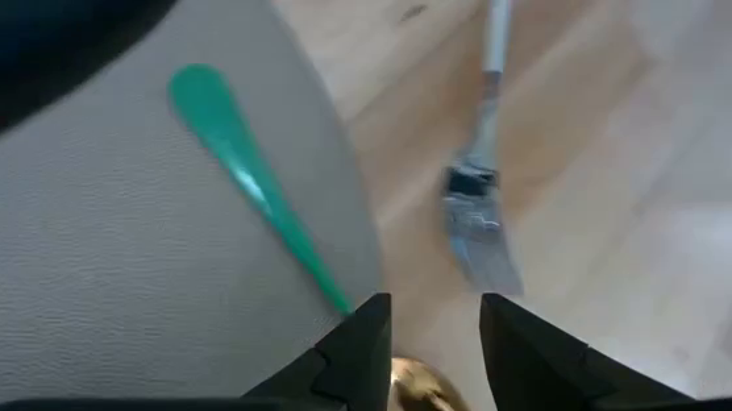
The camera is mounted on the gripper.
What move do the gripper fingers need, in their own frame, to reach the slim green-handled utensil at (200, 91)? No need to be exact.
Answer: left by 3 inches, up by 2 inches, forward by 2 inches
